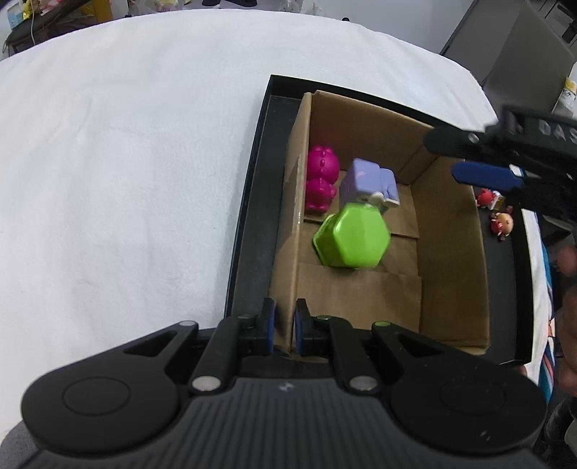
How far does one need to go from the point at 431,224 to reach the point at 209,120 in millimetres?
270

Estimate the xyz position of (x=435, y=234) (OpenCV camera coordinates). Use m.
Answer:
(0.142, -0.006, 0.231)

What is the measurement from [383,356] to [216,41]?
19.21 inches

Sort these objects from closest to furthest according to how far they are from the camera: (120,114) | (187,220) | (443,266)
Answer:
(443,266), (187,220), (120,114)

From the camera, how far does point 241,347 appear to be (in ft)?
0.295

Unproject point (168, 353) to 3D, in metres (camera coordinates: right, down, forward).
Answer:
(-0.034, 0.032, 0.067)

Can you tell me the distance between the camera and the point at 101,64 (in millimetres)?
311

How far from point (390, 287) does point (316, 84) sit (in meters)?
0.254

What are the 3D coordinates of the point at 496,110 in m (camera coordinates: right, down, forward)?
(0.568, -0.351, 0.498)

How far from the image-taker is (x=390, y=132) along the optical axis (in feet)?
0.719

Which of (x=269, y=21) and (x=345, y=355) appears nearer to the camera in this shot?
(x=345, y=355)

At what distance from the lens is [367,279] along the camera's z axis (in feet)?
0.764

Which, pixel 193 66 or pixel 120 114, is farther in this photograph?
pixel 193 66

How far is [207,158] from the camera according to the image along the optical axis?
0.885 feet

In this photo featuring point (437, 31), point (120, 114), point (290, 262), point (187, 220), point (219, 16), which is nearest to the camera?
point (290, 262)

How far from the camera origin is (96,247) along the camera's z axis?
220mm

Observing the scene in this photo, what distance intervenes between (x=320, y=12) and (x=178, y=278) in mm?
1444

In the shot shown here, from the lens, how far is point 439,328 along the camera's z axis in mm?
198

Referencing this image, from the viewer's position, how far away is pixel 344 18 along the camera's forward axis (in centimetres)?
106.3

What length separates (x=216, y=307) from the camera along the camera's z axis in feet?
0.729

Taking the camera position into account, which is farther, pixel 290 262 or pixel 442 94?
pixel 442 94

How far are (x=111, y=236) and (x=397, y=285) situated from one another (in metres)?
0.281

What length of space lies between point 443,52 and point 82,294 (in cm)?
189.3
